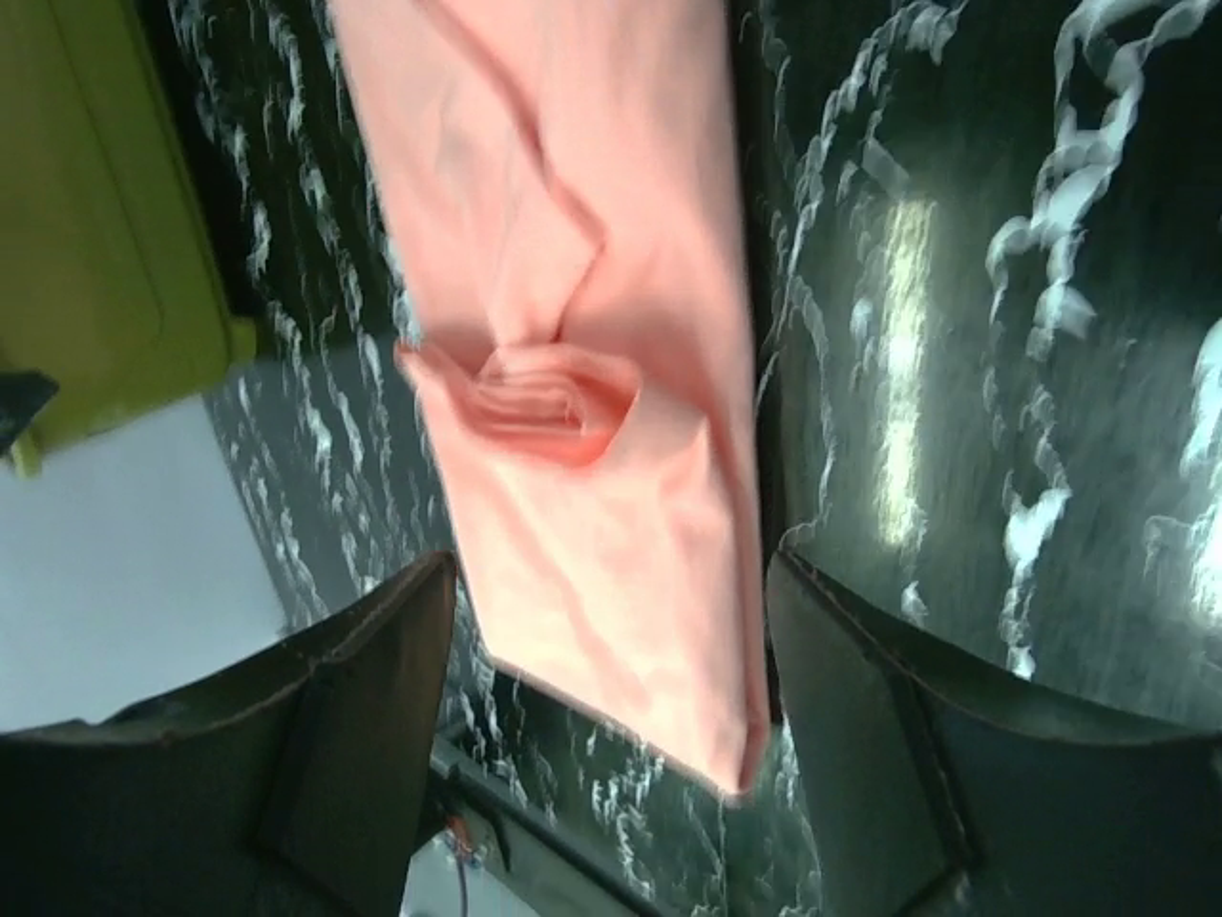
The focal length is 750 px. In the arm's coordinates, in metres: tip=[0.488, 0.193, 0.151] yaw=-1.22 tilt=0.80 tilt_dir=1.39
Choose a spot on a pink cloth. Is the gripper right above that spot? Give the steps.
Pink cloth: at (548, 138)
Spot straight below the gripper: (895, 374)
Gap right in the picture ≈ -0.130 m
Gap up in the picture ≈ 0.065 m
Picture right, in the arm's axes = (cos(yaw), sin(yaw)) = (cos(-1.22), sin(-1.22)) = (0.344, -0.939)
Picture up, in the arm's axes = (-sin(yaw), cos(yaw)) = (0.939, 0.344)
Move = gap right × picture right + gap up × picture up = -0.130 × (0.344, -0.939) + 0.065 × (0.939, 0.344) = (0.016, 0.144) m
New position = tip + move = (0.488, 0.193) + (0.016, 0.144) = (0.504, 0.337) m
Length of the move = √(0.016² + 0.144²) = 0.145 m
Lined up (within 0.02 m)? 0.145 ≥ 0.02, so no
